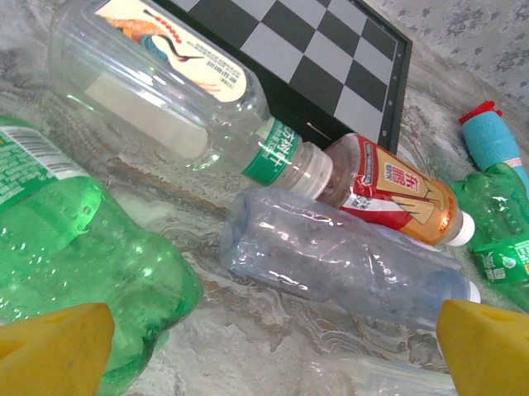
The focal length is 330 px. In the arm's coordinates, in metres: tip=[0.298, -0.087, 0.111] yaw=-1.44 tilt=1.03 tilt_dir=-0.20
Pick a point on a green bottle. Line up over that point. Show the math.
Green bottle: pixel (83, 247)
Going straight down, the gripper lands at: (185, 343)
Gap right in the image ≈ -0.054 m
Gap up in the image ≈ 0.023 m
Image right, in the arm's axes = (cos(yaw), sin(yaw)) = (cos(-1.44), sin(-1.44)) = (0.130, -0.991)
Image up, in the arm's axes = (-sin(yaw), cos(yaw)) = (0.991, 0.130)
Move = gap right · image right + gap up · image up = -0.054 · (0.130, -0.991) + 0.023 · (0.991, 0.130) = (0.016, 0.057) m
Target = tip + move = (0.298, -0.087) + (0.016, 0.057) = (0.314, -0.030) m
Length of the move = √(0.016² + 0.057²) = 0.059 m
Lined up before moving (within 0.02 m)? 0.059 ≥ 0.02, so no
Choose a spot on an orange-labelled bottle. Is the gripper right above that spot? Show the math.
Orange-labelled bottle: pixel (397, 190)
Going straight down, the gripper lands at: (185, 343)
Gap right in the image ≈ 0.107 m
Gap up in the image ≈ 0.089 m
Image right, in the arm's axes = (cos(yaw), sin(yaw)) = (cos(-1.44), sin(-1.44)) = (0.130, -0.991)
Image up, in the arm's axes = (-sin(yaw), cos(yaw)) = (0.991, 0.130)
Move = gap right · image right + gap up · image up = 0.107 · (0.130, -0.991) + 0.089 · (0.991, 0.130) = (0.102, -0.094) m
Target = tip + move = (0.298, -0.087) + (0.102, -0.094) = (0.400, -0.181) m
Length of the move = √(0.102² + (-0.094)²) = 0.139 m
Lined up (within 0.02 m)? 0.139 ≥ 0.02, so no
